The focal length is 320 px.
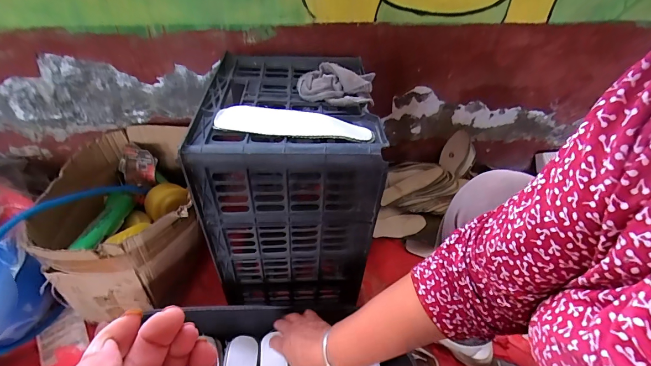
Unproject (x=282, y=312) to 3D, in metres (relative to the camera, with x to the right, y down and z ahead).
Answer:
(-0.077, 0.228, 0.561)

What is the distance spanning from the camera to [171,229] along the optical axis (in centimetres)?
60.6

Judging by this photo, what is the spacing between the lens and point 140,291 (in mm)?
606

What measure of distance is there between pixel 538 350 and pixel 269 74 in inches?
22.20

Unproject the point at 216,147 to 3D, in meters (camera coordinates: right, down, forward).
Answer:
(-0.142, -0.046, 0.413)

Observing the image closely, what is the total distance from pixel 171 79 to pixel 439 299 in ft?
2.476

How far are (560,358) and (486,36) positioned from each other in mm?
783

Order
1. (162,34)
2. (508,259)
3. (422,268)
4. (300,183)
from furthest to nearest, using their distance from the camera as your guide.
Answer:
(162,34) > (300,183) > (422,268) > (508,259)

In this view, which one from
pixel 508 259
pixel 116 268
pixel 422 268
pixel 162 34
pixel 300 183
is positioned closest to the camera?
pixel 508 259

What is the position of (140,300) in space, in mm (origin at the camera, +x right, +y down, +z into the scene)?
(-359, 228, 616)

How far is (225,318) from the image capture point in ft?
1.874

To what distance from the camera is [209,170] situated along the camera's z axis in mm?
427

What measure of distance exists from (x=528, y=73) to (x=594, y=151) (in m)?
0.852

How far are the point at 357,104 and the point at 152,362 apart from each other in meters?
0.433

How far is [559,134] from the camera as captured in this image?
1081 millimetres

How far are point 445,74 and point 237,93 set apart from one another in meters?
0.553

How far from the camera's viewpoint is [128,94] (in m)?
0.780

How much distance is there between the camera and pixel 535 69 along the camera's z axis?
883mm

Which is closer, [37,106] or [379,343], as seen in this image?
[379,343]

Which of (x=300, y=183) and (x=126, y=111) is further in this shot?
(x=126, y=111)

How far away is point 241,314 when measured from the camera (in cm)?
56.5

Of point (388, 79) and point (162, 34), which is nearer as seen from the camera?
point (162, 34)

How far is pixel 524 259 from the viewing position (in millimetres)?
255
